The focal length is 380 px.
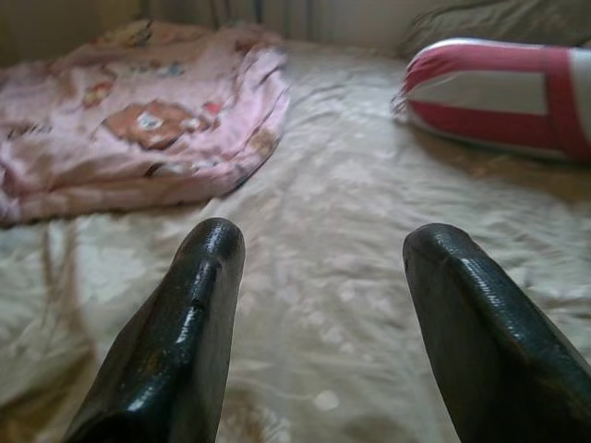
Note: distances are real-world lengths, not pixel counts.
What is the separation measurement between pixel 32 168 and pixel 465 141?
84.5cm

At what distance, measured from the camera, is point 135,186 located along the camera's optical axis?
0.579 meters

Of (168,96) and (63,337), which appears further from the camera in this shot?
(168,96)

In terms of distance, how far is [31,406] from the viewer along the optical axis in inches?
14.08

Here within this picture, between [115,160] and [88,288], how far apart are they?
0.233 metres

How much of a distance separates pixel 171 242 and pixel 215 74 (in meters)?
0.698

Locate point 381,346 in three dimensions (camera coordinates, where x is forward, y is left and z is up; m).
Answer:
(0.422, -0.099, -0.141)

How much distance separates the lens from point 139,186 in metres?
0.580

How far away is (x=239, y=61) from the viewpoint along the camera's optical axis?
111.4 centimetres

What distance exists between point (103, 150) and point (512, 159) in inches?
32.00

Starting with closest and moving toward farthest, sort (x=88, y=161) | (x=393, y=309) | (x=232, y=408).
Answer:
1. (x=232, y=408)
2. (x=393, y=309)
3. (x=88, y=161)

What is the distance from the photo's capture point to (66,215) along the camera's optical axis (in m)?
0.554

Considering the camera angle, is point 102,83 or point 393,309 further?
point 102,83

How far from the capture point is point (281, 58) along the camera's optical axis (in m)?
1.123

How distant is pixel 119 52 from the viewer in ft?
3.624

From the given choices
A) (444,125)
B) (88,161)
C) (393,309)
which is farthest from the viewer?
(444,125)

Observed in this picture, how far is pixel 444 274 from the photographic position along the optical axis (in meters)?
0.078

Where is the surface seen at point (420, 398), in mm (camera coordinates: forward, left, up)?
(376, -128, -179)

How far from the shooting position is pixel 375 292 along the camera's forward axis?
0.487m

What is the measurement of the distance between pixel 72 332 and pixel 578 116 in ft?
2.966

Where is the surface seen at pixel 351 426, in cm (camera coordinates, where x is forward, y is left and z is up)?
(35.1, -5.4, -19.5)

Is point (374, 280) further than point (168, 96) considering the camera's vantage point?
No

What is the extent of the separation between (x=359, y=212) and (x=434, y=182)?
0.647ft
